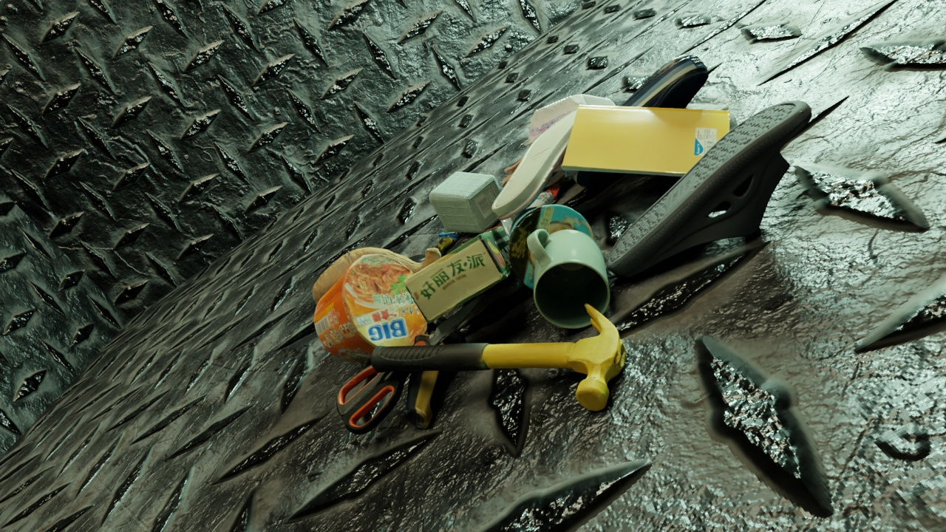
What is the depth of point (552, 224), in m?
0.840
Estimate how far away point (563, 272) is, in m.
0.736
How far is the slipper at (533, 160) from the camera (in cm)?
97.7
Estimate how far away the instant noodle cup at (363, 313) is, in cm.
101.3
